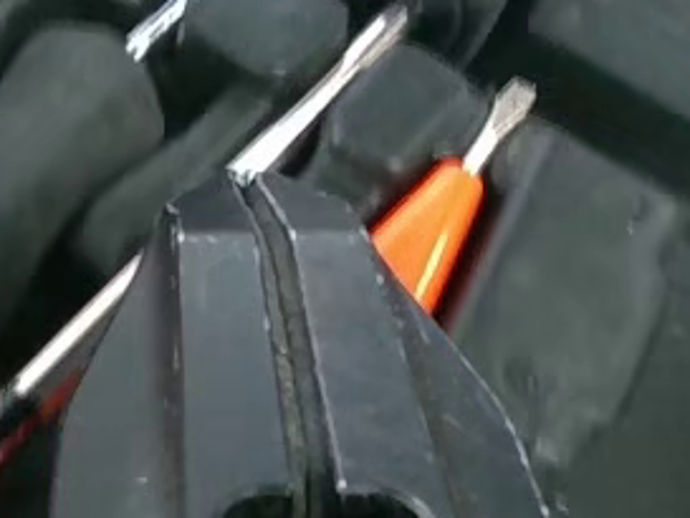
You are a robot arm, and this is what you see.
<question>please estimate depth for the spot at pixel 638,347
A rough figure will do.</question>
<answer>Approximately 12cm.</answer>
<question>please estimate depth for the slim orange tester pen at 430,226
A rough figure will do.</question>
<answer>Approximately 12cm.</answer>
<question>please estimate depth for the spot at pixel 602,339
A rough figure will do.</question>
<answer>Approximately 12cm.</answer>
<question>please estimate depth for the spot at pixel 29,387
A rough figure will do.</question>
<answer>Approximately 10cm.</answer>
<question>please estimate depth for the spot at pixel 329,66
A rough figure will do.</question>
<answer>Approximately 13cm.</answer>
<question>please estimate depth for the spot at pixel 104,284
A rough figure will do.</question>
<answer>Approximately 10cm.</answer>
